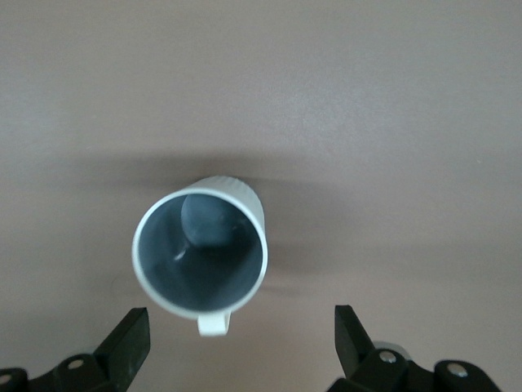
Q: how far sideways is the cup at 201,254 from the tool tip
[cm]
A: 4.5cm left
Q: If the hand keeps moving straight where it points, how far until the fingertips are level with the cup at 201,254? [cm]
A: 12.5cm
